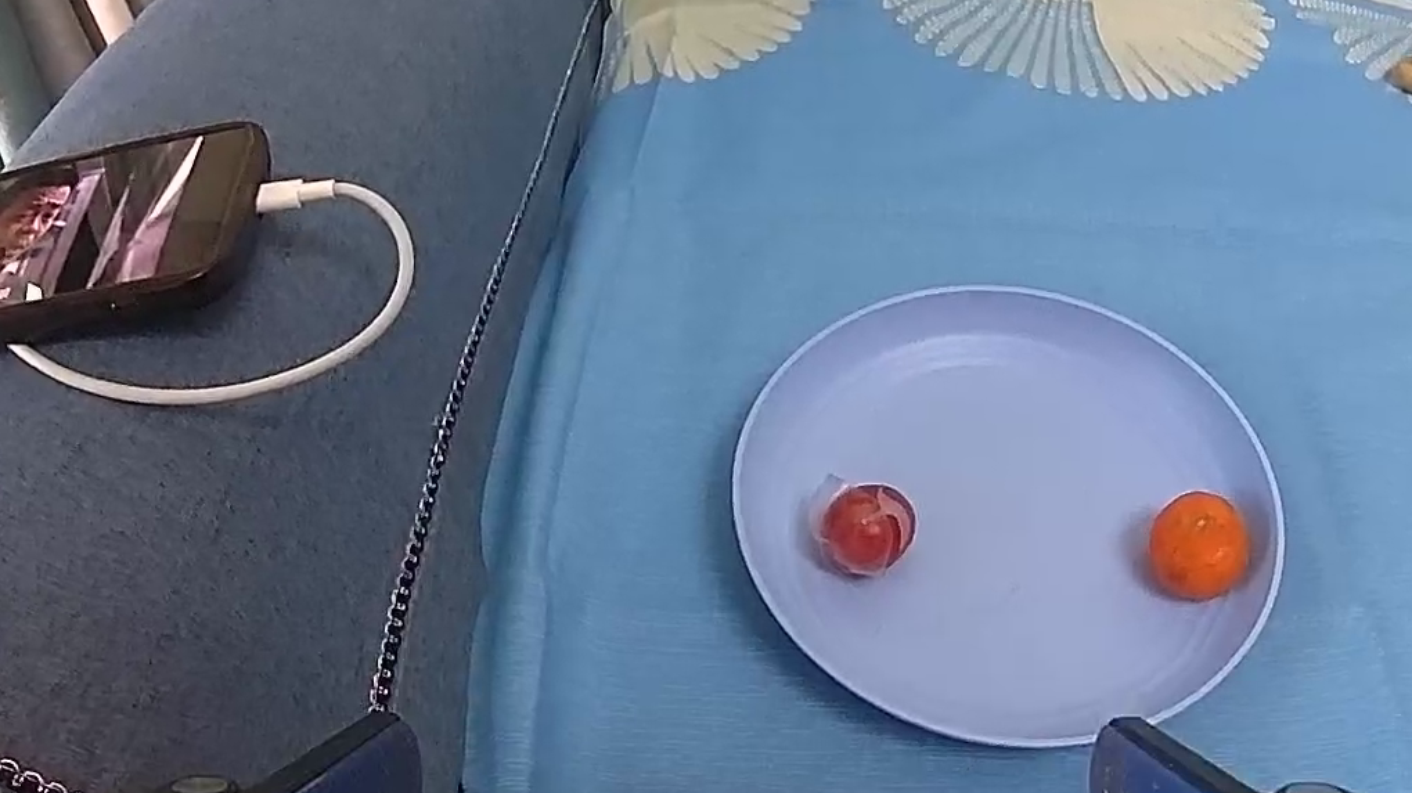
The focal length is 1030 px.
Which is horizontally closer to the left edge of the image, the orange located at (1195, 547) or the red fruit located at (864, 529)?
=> The red fruit.
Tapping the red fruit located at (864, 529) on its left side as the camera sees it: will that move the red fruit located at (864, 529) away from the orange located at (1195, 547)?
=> No.
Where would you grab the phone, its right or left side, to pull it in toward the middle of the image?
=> Right.
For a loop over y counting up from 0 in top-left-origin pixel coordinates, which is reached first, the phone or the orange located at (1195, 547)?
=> The phone.
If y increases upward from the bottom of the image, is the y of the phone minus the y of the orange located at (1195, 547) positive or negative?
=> Positive.
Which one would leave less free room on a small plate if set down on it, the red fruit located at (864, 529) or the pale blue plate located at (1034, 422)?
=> The pale blue plate.
